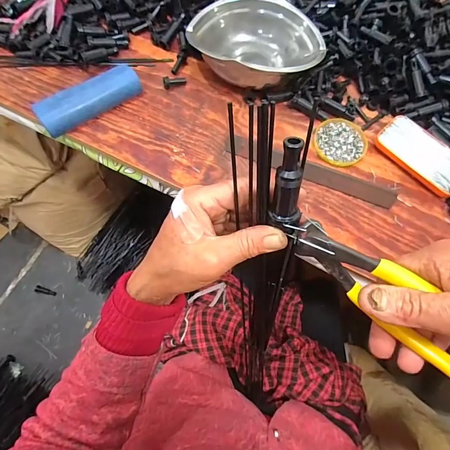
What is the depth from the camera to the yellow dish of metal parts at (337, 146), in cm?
50.8
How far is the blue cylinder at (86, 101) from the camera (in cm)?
49.7
